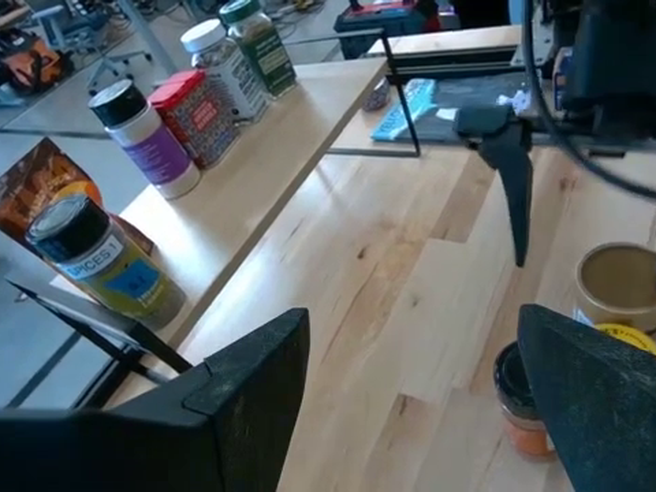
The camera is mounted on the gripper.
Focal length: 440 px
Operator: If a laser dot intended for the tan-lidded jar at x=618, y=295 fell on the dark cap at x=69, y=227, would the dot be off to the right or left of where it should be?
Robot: left
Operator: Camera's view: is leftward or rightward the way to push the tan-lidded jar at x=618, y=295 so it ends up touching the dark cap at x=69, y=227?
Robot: leftward
